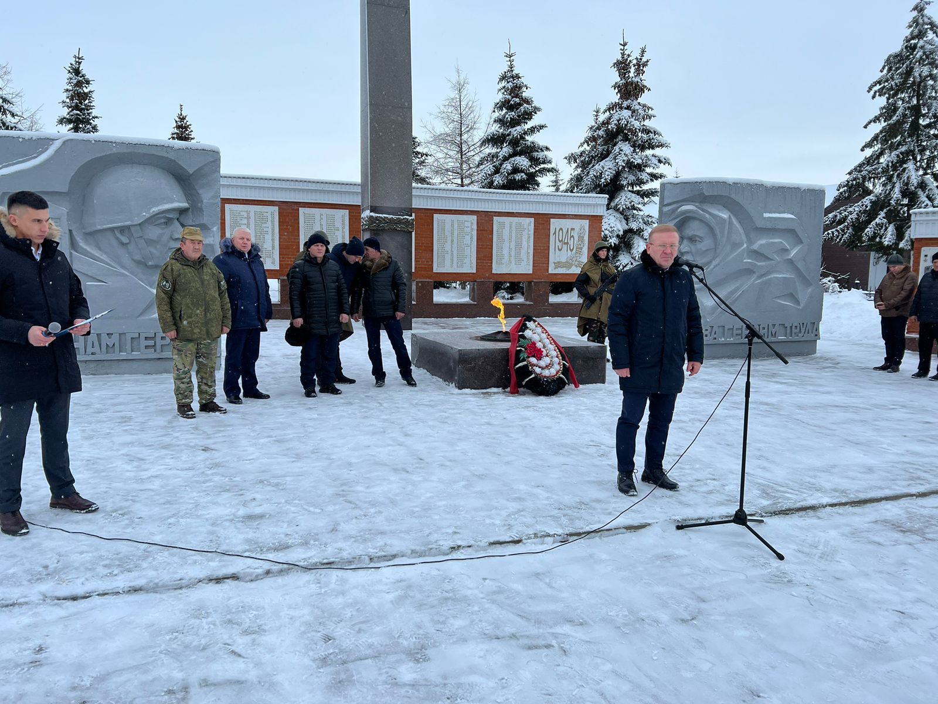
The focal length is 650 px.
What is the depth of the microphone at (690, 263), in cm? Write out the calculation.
Edges: (675, 257), (702, 270)
Physical size across the view ≈ 18.6 cm
Size in the image = sqrt((702 - 675)^2 + (270 - 257)^2) = 30 px
Depth = focal length * physical size / size in the image = 650 * 18.6 / 30 = 403.0 cm
